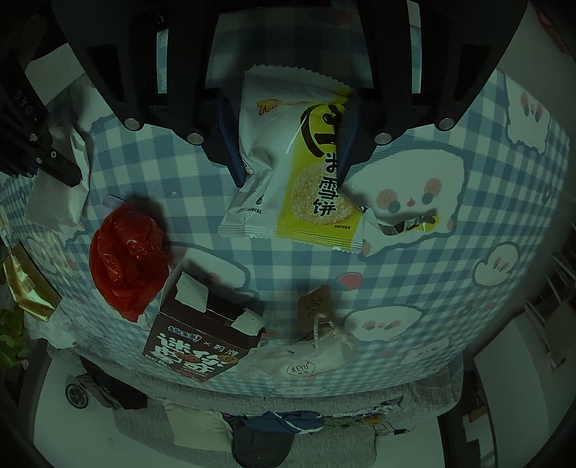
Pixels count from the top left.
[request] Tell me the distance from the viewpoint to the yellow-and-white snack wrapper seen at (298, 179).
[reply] 0.11 m
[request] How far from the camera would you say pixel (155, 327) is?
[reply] 0.15 m
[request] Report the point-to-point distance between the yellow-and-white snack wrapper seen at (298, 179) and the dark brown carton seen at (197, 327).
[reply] 0.13 m
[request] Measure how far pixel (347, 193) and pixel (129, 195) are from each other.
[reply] 0.16 m
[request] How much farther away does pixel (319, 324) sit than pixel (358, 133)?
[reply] 0.08 m
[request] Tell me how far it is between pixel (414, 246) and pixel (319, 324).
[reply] 0.10 m
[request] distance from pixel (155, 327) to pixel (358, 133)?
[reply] 0.20 m
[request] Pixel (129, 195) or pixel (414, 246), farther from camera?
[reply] Pixel (414, 246)
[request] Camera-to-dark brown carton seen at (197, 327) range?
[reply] 0.15 m
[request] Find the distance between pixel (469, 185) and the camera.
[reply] 0.13 m
